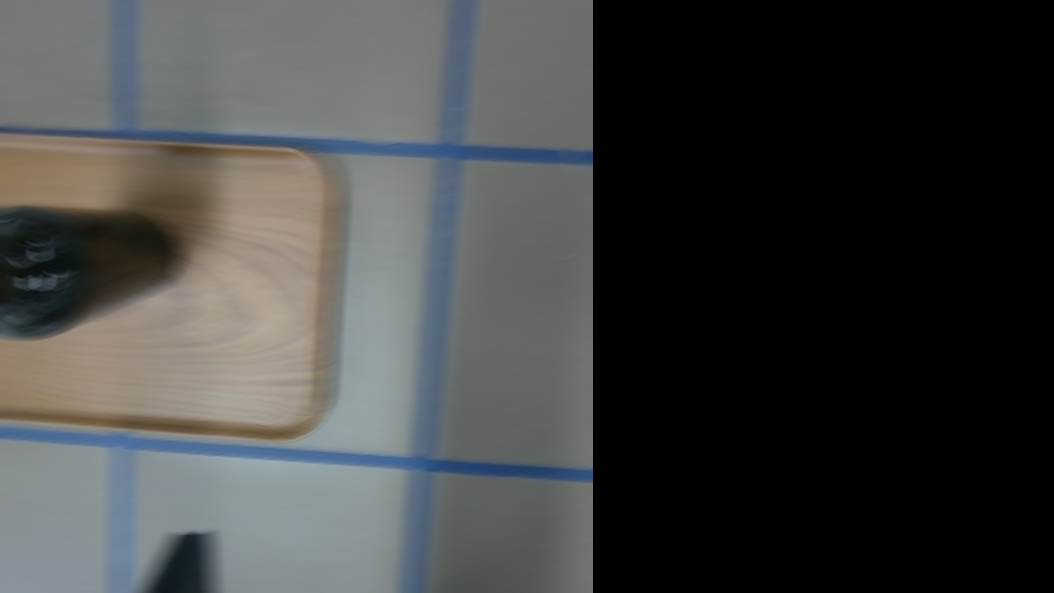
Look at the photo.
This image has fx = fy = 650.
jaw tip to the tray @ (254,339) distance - 35.2 centimeters
